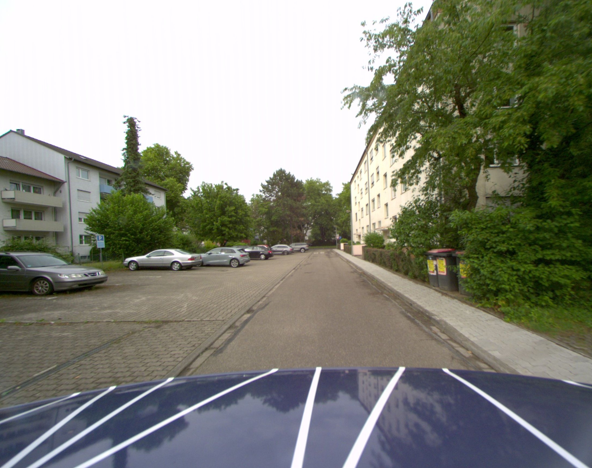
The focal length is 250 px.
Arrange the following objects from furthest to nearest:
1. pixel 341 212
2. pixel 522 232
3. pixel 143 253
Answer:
pixel 341 212 → pixel 143 253 → pixel 522 232

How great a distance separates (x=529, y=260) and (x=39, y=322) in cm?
1050

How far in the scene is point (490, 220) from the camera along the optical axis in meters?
4.26

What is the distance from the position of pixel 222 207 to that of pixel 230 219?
1.92 meters

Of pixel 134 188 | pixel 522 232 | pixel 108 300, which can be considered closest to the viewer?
pixel 522 232

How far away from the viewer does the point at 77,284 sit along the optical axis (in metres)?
9.06

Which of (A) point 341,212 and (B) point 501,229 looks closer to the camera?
(B) point 501,229

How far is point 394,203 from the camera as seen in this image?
1936cm

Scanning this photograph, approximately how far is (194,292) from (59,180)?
33604 mm

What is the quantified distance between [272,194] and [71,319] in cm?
4321

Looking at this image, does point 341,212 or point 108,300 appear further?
point 341,212

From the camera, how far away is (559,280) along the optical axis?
373 centimetres

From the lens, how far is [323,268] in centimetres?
1539

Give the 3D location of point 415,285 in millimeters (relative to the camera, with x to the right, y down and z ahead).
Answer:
(3974, 1687, 7704)

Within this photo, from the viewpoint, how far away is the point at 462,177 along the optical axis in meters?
4.82

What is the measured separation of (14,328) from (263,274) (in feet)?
29.3

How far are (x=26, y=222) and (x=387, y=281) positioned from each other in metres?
35.5

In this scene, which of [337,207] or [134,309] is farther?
[337,207]

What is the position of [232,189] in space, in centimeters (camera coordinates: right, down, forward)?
(-828, -593, 3435)

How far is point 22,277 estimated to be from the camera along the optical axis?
892 cm

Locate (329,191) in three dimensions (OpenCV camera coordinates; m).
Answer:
(10.38, -12.61, 73.53)

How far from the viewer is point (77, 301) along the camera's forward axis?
8.36 m

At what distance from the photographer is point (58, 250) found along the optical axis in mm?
14067
